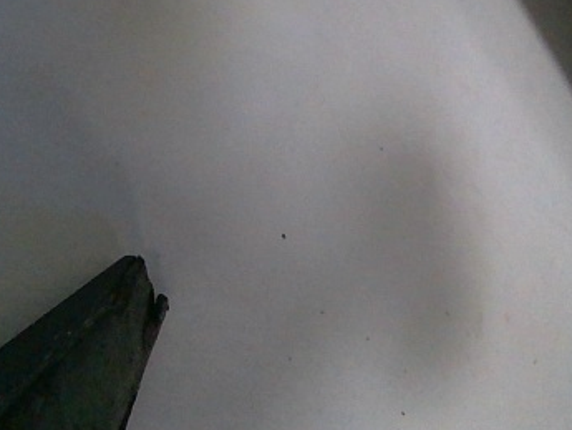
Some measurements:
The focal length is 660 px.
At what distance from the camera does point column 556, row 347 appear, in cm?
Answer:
Roughly 21 cm
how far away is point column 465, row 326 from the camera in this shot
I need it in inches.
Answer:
Roughly 7 in
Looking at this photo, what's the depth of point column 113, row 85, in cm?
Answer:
Roughly 10 cm
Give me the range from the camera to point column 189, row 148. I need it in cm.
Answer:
Roughly 11 cm
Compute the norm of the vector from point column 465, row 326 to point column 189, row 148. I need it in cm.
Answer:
Roughly 9 cm
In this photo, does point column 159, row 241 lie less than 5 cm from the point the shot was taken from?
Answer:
No
